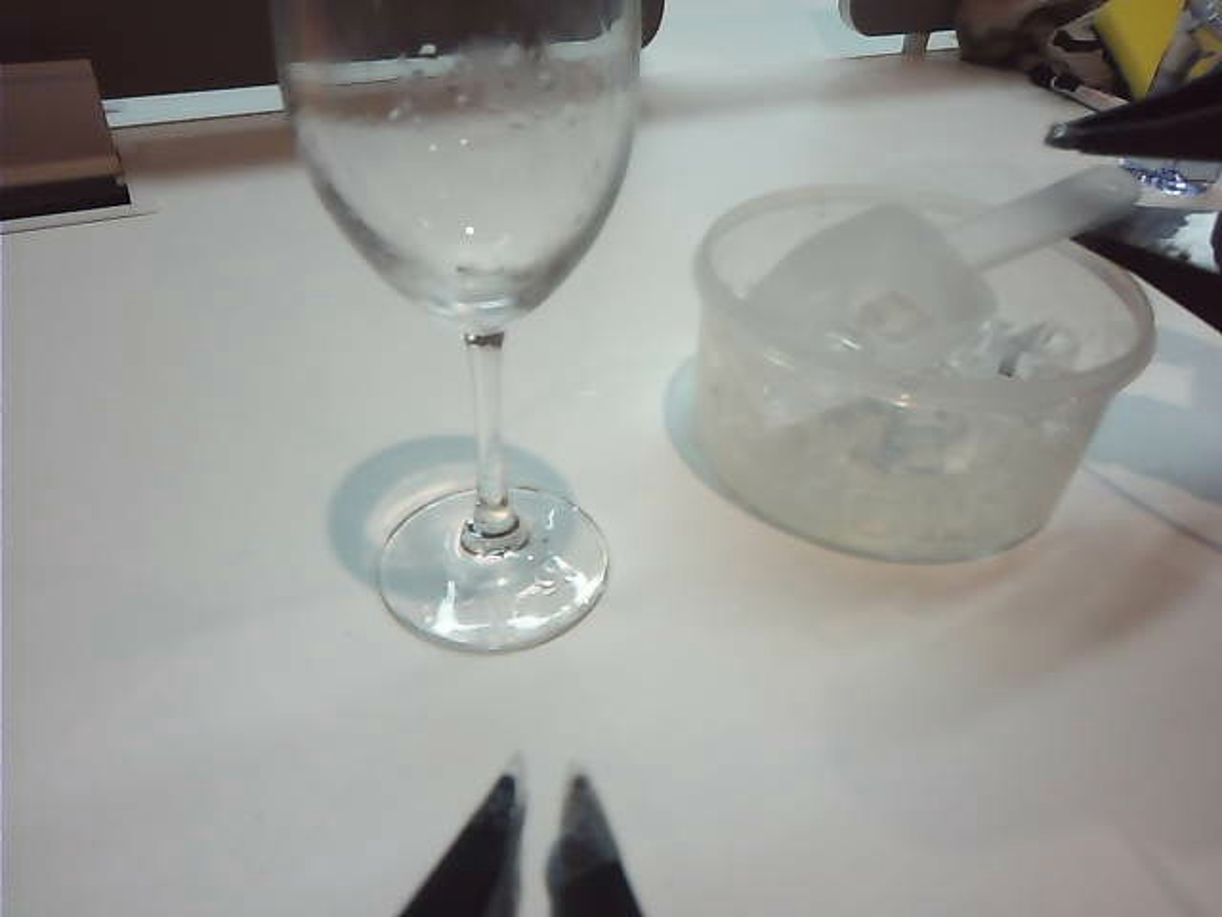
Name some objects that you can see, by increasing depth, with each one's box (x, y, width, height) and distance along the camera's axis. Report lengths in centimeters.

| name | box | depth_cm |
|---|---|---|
| clear wine glass | [273, 0, 367, 651] | 17.9 |
| clear plastic container | [697, 187, 456, 375] | 26.6 |
| ice cube | [821, 399, 157, 77] | 26.7 |
| ice cube | [999, 321, 82, 59] | 31.8 |
| white plastic scoop | [750, 166, 390, 205] | 34.7 |

